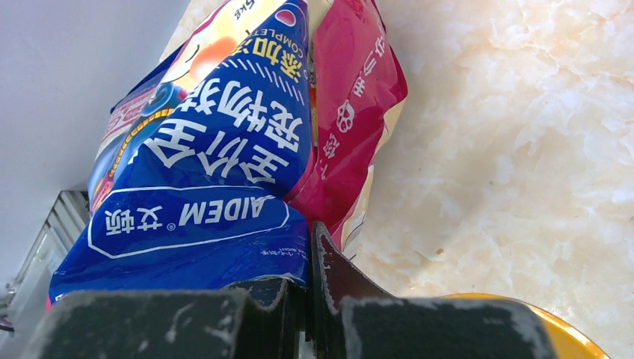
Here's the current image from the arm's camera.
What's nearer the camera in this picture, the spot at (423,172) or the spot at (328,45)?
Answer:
The spot at (328,45)
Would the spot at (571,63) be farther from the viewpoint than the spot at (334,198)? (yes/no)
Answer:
Yes
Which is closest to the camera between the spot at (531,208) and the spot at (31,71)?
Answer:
The spot at (531,208)
